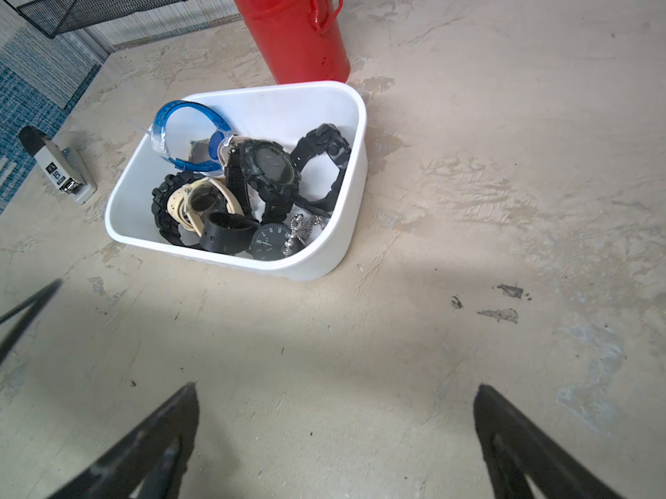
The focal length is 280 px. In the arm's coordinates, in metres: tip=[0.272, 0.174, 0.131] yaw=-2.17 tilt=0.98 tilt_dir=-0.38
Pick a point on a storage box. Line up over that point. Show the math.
Storage box: pixel (275, 113)
Spot straight below the gripper: (389, 406)
Gap right in the picture ≈ -0.090 m
Gap up in the picture ≈ 0.249 m
Picture right, in the arm's axes = (cos(yaw), sin(yaw)) = (cos(-2.17), sin(-2.17)) = (-0.564, -0.826)
Picture up, in the arm's axes = (-sin(yaw), cos(yaw)) = (0.826, -0.564)
Move = gap right · picture right + gap up · picture up = -0.090 · (-0.564, -0.826) + 0.249 · (0.826, -0.564) = (0.256, -0.066) m
New position = tip + move = (0.272, 0.174) + (0.256, -0.066) = (0.528, 0.108) m
Distance to move = √(0.256² + (-0.066)²) = 0.264 m
Already lined up (within 0.02 m)? 0.264 ≥ 0.02, so no
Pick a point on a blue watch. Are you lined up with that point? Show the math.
Blue watch: pixel (212, 165)
Spot straight below the gripper: (389, 406)
Gap right in the picture ≈ -0.181 m
Gap up in the picture ≈ 0.225 m
Picture right, in the arm's axes = (cos(yaw), sin(yaw)) = (cos(-2.17), sin(-2.17)) = (-0.564, -0.826)
Picture up, in the arm's axes = (-sin(yaw), cos(yaw)) = (0.826, -0.564)
Move = gap right · picture right + gap up · picture up = -0.181 · (-0.564, -0.826) + 0.225 · (0.826, -0.564) = (0.288, 0.023) m
New position = tip + move = (0.272, 0.174) + (0.288, 0.023) = (0.560, 0.197) m
Distance to move = √(0.288² + 0.023²) = 0.289 m
Lined up (within 0.02 m)? 0.289 ≥ 0.02, so no
